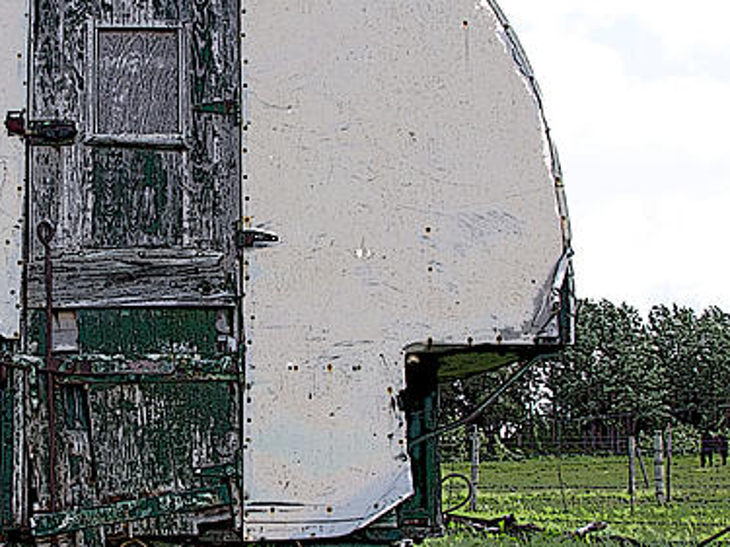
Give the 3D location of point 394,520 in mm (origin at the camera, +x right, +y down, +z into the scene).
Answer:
(112, 1008, 5531)

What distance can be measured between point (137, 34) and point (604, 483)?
31122 mm

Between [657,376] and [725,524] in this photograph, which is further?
[657,376]

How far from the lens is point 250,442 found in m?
5.30

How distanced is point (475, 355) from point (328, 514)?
0.97m

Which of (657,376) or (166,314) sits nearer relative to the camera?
(166,314)

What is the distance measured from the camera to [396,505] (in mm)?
5417

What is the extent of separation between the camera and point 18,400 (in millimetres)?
5159

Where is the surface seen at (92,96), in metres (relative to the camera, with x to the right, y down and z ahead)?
(-1.10, -0.72, 5.34)

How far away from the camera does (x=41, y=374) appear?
516 centimetres

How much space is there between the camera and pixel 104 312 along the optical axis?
5.24m

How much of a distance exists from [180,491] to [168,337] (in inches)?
24.0

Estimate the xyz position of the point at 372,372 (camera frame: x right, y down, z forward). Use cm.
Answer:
(3, 40, 546)

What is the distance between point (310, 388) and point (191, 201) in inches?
35.1

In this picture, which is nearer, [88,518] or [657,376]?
[88,518]

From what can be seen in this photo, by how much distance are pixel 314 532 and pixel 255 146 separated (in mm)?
1569

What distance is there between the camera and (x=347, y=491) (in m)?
5.38

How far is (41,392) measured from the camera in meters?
5.16

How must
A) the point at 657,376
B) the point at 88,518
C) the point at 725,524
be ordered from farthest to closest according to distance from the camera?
the point at 657,376 > the point at 725,524 > the point at 88,518

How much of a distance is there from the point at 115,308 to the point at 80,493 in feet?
2.43

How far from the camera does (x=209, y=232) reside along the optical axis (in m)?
5.38

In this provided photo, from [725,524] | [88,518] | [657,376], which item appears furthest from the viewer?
[657,376]

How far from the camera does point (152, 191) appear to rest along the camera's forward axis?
5.34 metres
